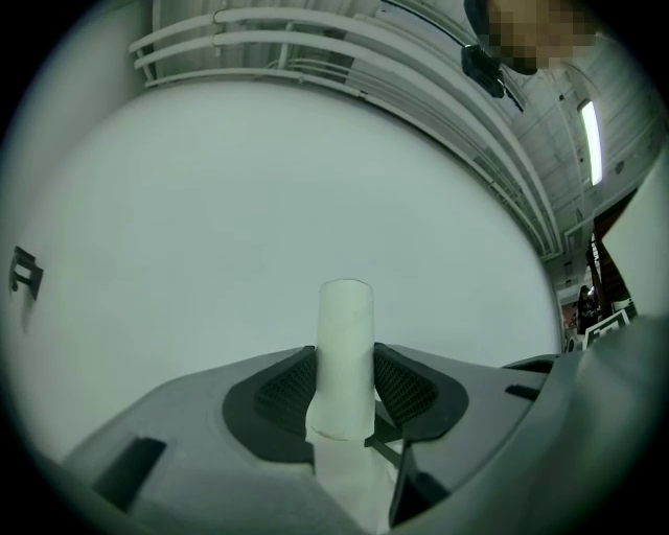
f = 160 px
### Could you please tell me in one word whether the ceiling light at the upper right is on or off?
On

### What depth does the camera see the point at (x=383, y=311) at?
27.2 cm

### How far from the camera would you say the tube located at (x=345, y=344) is?
10.1 cm

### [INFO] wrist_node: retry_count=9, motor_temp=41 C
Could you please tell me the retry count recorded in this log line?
The retry count is 9.

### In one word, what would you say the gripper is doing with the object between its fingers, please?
Holding

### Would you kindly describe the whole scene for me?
A gripper with dark, textured finger pads is holding a pale cylindrical object in front of a large, plain white surface. White pipes run along the top of the view, and a lit ceiling light is visible at the upper right. Part of a person, with the face blurred out, appears near the top, and the edges of the wide-angle image fade to black.

